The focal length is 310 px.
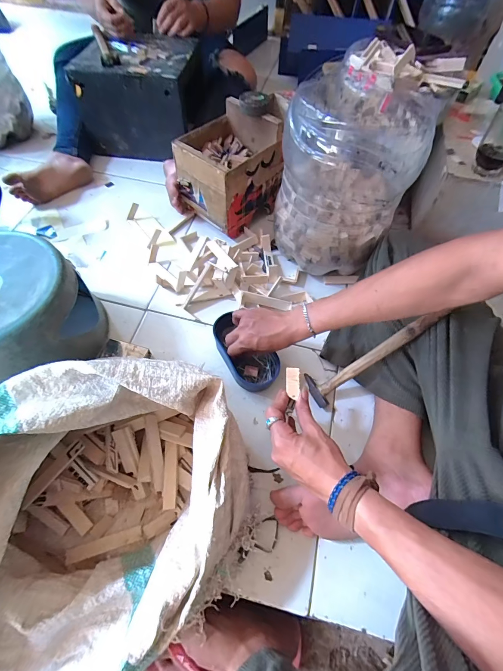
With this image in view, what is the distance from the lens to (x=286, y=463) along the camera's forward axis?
15.11 inches

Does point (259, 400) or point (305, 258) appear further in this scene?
point (305, 258)

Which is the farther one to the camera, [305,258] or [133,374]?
[305,258]

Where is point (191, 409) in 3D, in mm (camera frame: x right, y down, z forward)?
(-78, 96, 407)

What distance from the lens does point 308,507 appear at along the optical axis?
438 millimetres

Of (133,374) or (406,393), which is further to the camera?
(406,393)

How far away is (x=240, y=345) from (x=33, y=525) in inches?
15.49

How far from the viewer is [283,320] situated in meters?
0.499

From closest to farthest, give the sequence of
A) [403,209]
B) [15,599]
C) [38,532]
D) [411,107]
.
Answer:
[15,599] → [38,532] → [411,107] → [403,209]

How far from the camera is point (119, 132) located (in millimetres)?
810

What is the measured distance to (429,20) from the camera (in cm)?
88.1

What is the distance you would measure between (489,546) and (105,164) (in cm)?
107.4

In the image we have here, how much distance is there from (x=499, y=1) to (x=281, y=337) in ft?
3.750

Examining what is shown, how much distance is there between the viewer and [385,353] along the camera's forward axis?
0.508 m

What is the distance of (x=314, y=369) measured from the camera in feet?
1.964

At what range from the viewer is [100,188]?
0.805 meters

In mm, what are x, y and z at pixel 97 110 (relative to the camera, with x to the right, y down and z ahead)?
(-378, -552, 765)

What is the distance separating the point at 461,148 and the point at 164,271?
2.168 ft

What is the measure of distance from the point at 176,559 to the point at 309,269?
1.778 ft

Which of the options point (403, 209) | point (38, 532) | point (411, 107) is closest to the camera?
point (38, 532)

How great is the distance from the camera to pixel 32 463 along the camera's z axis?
327 mm

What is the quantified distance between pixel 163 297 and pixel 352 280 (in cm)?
40.8

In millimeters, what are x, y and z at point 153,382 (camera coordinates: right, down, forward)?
(-117, 56, 374)
